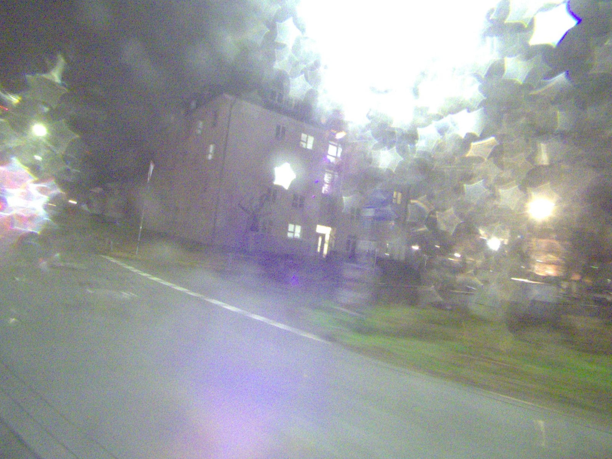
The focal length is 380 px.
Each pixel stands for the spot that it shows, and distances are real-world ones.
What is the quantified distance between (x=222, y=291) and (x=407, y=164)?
17.6 ft

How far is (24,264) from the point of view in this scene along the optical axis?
29.6ft

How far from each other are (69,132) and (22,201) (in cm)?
701

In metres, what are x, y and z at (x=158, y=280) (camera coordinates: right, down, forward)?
(-3.81, 1.27, 9.62)

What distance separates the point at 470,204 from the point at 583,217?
17442mm

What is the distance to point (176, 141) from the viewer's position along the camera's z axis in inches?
1658

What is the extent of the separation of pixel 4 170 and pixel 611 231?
269ft

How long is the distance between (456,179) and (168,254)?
12.3 m

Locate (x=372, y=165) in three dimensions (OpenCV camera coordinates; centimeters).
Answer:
(115, -107, 661)

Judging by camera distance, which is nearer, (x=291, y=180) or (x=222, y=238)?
(x=222, y=238)

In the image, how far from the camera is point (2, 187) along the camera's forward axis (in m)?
30.7

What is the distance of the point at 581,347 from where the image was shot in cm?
842

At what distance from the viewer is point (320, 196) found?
36.0 m

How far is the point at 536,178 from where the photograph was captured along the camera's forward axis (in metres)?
8.54

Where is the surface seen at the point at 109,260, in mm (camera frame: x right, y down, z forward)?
(-6577, 996, 12441)

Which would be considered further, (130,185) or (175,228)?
(130,185)

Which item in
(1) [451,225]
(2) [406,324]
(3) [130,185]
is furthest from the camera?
(1) [451,225]

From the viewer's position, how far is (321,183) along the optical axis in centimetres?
3609

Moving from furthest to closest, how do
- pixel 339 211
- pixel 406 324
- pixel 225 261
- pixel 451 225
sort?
pixel 451 225 → pixel 339 211 → pixel 225 261 → pixel 406 324

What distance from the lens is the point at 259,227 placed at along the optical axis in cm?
3246

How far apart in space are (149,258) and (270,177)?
19710mm

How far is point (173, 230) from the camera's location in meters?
38.4

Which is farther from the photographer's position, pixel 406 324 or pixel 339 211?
pixel 339 211
